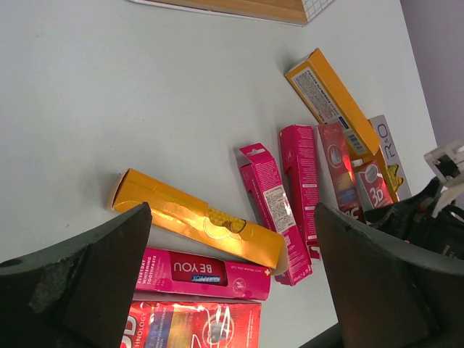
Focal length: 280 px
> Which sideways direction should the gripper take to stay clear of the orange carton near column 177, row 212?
Right.
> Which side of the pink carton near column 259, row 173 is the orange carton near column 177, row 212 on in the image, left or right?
Left.
